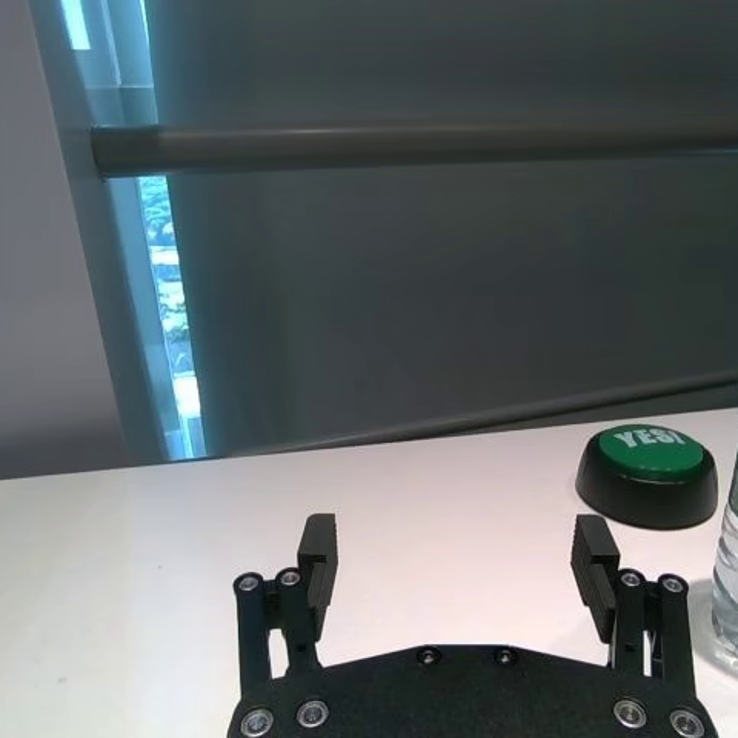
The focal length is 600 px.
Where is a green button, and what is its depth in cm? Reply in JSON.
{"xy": [649, 452], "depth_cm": 36.4}
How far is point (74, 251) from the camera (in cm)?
42.8
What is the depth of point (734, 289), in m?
1.020
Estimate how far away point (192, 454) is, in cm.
87.3
